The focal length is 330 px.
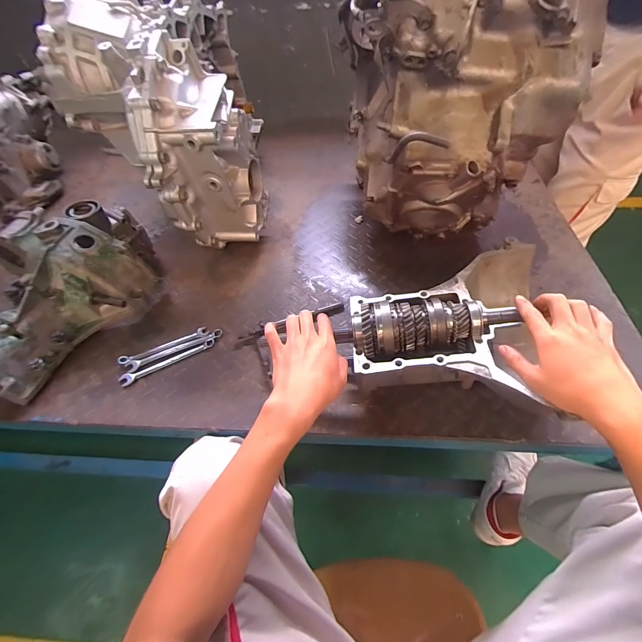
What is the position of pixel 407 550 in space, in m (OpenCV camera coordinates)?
(0.255, 0.678, 0.970)

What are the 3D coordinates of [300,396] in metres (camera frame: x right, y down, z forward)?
(-0.022, 0.082, 0.357)

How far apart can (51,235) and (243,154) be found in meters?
0.38

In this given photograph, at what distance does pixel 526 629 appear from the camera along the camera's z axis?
0.40 m

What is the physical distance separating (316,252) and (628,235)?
76.42 inches

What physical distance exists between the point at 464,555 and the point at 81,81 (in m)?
1.37

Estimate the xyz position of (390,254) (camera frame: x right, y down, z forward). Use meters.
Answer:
(0.154, -0.146, 0.726)

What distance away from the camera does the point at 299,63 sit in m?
2.00

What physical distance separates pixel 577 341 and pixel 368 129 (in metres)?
0.52

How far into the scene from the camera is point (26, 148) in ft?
2.94

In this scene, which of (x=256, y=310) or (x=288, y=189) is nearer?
(x=256, y=310)

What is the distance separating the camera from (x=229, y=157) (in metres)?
0.59

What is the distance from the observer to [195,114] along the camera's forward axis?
508 mm

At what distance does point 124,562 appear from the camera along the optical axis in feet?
3.20

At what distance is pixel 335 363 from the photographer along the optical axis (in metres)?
0.41

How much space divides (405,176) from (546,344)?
34.4cm

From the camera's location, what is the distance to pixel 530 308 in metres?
0.41

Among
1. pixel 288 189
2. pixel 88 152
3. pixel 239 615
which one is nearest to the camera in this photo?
pixel 239 615

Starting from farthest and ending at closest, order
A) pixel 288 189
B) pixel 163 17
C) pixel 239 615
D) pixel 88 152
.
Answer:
pixel 88 152 > pixel 288 189 > pixel 163 17 > pixel 239 615

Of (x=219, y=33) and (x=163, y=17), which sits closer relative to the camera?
(x=163, y=17)

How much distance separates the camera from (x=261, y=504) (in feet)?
1.09

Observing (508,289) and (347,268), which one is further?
(347,268)

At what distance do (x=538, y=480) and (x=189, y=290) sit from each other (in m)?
0.79
